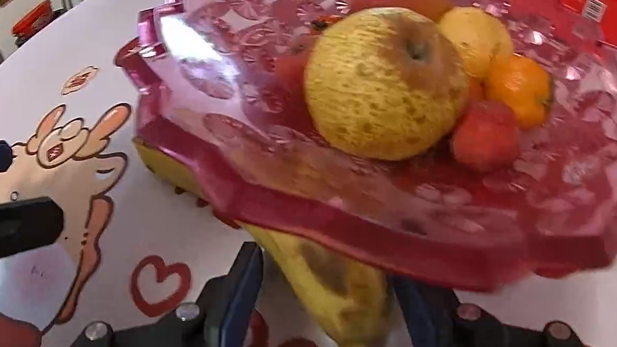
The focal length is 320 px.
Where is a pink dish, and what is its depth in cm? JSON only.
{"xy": [199, 50], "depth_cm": 14.0}
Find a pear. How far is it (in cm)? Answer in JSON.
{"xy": [384, 82], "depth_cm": 11.0}
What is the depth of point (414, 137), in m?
0.121
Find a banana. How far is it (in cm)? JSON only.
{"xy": [342, 293], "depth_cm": 9.6}
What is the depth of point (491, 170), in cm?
13.0
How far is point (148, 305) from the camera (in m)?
0.113
